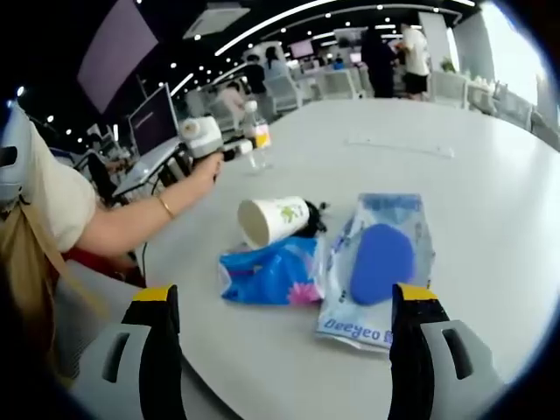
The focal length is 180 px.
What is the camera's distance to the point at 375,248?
0.666 feet

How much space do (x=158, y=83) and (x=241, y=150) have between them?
4.977 metres

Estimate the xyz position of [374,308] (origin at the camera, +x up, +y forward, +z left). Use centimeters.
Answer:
(-10.6, 15.6, -9.5)

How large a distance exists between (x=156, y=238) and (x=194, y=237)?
0.158m

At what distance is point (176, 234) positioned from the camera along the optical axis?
381 millimetres

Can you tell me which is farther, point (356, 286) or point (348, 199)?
point (348, 199)

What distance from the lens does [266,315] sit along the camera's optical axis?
0.193 meters

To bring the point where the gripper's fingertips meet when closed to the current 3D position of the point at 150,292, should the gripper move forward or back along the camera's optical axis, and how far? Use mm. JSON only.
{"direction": "back", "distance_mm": 49}

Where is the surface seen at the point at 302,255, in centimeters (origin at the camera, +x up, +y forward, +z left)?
(-5.4, 20.0, -2.1)

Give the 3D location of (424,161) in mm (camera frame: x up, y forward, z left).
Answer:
(97, 304, -301)

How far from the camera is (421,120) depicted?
0.460 metres

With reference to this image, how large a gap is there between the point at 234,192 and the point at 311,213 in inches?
8.90

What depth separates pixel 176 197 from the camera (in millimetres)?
261

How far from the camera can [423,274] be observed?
0.151 m

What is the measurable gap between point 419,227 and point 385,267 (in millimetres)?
73

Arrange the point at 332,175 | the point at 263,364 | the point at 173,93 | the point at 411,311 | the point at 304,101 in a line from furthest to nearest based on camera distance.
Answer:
the point at 173,93 → the point at 304,101 → the point at 332,175 → the point at 263,364 → the point at 411,311

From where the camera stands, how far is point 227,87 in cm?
221.7

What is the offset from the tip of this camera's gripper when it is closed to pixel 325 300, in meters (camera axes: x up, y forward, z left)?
(-0.045, 0.049, -0.034)

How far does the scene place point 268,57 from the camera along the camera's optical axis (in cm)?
222.4

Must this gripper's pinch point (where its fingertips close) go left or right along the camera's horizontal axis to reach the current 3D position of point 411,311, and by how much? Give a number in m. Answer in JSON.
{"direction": "right", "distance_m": 0.050}

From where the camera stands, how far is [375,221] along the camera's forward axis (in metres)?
0.232

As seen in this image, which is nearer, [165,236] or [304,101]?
[165,236]

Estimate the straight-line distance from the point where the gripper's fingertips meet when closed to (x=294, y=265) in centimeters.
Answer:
7.1

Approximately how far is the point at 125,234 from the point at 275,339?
26.1 cm

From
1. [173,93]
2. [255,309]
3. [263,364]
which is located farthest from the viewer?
[173,93]

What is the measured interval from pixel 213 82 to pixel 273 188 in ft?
16.399

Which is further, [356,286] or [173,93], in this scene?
[173,93]
